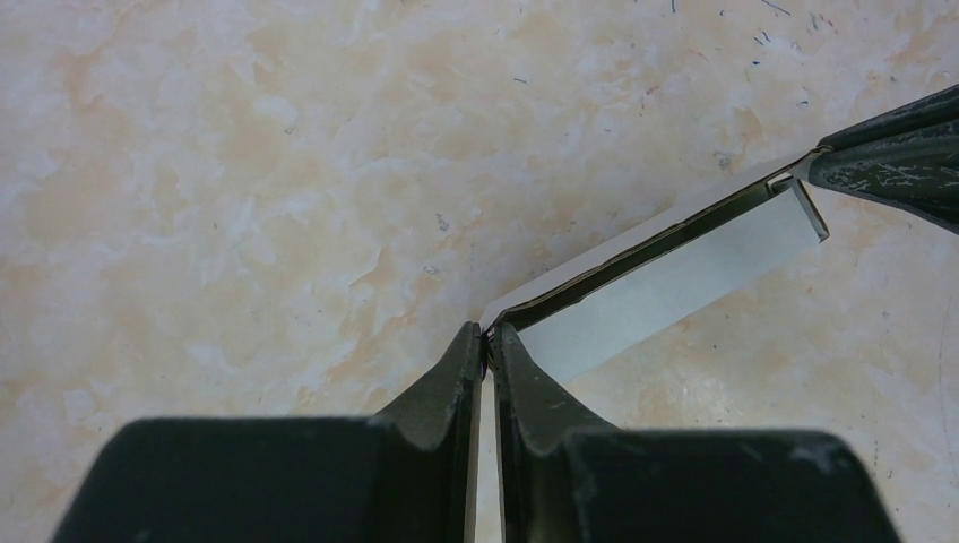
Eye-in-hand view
Operator: Is the paper box at 667,277 on the gripper's line, within 4 centimeters?
Robot: No.
Operator: if the hand moves 5.8 centimeters straight ahead, does it still fall short of the paper box at 667,277
Robot: No.
